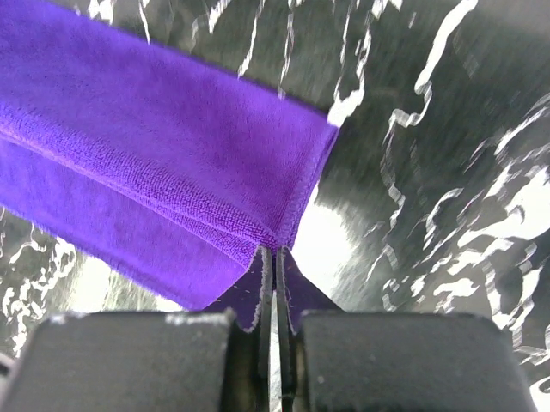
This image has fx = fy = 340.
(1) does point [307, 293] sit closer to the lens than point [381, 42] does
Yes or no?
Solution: Yes
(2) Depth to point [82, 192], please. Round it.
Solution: 10 inches
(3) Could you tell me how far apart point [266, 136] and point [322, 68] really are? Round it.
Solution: 2 inches
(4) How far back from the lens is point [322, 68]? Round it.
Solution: 8 inches
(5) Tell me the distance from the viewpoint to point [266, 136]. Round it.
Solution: 8 inches
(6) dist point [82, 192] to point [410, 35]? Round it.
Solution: 10 inches
